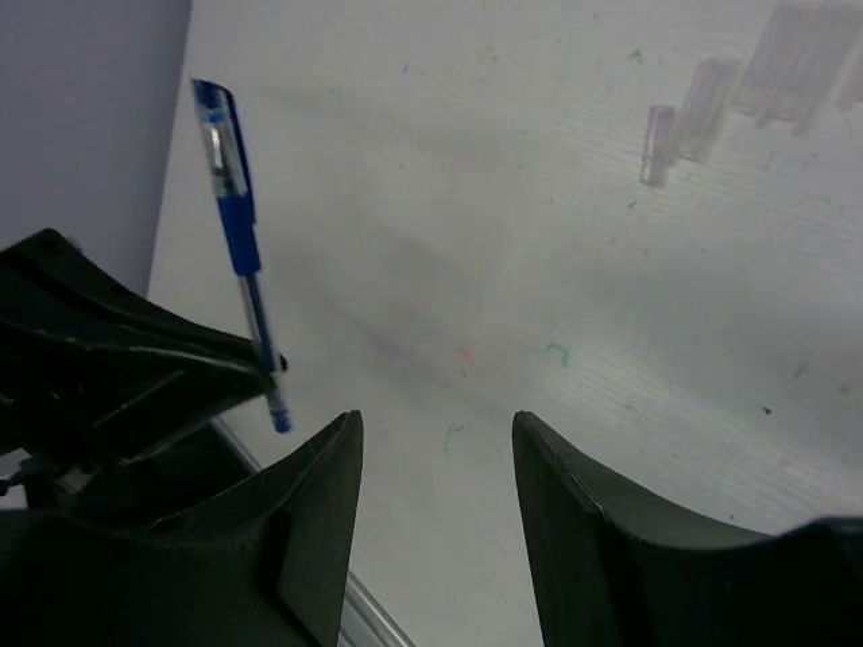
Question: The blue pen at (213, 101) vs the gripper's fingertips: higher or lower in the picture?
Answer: Higher

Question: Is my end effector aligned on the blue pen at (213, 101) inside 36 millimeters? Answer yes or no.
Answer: No

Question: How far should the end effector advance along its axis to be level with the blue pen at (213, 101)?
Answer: ~7.0 centimeters

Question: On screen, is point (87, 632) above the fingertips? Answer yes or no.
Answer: No

